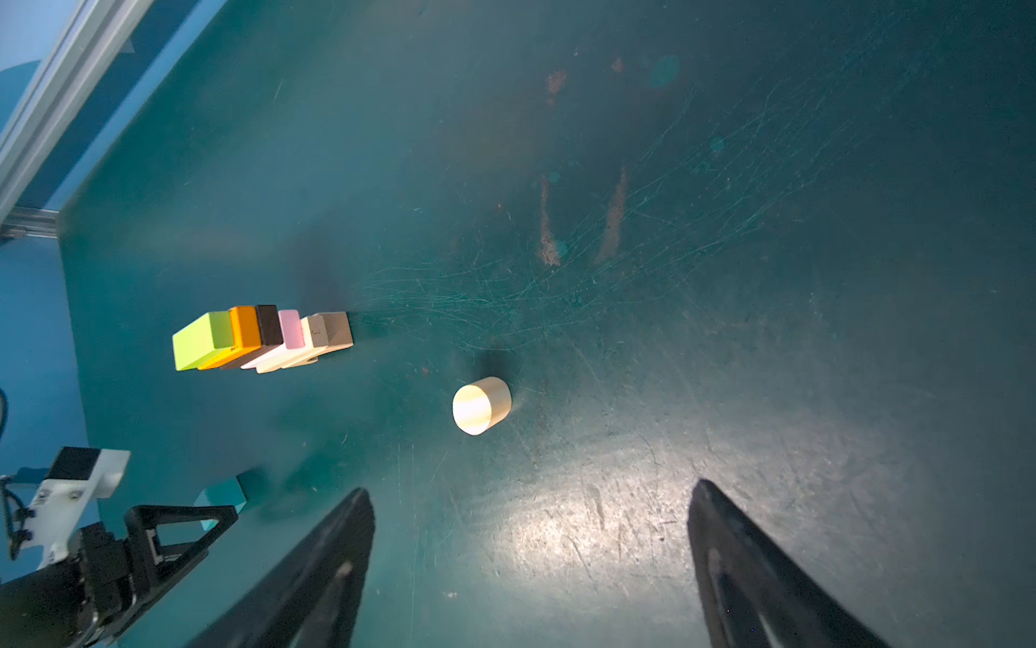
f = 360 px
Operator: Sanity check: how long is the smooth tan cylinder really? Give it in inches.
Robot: 1.6 in.
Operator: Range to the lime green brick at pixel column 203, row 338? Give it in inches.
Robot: 9.5 in.
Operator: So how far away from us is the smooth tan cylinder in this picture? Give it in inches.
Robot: 9.3 in.
